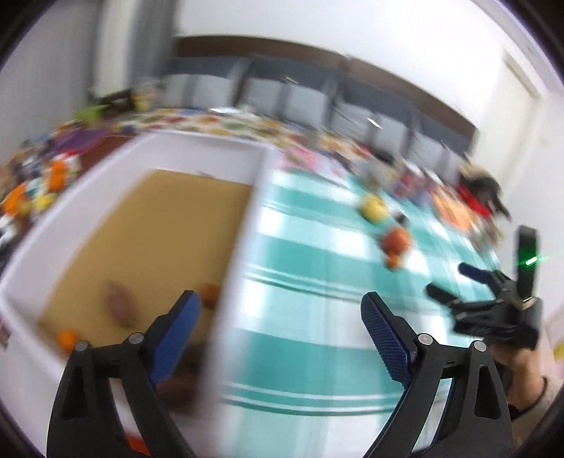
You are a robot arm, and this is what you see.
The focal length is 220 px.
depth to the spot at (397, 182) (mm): 594
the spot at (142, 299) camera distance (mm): 241
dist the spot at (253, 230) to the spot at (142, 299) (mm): 179
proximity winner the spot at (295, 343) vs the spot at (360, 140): spot at (295, 343)
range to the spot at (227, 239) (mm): 355
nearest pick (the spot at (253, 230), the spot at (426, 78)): spot at (253, 230)
